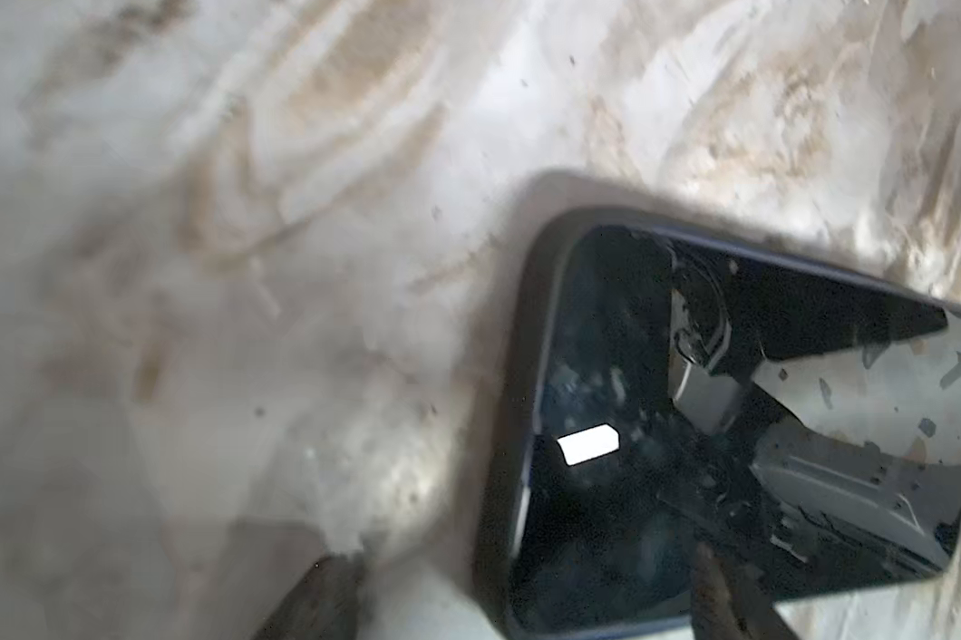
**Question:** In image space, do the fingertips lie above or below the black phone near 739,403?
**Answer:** below

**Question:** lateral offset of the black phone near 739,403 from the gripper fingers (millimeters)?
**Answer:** right 46 millimeters

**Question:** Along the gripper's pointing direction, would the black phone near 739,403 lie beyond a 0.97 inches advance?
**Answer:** yep

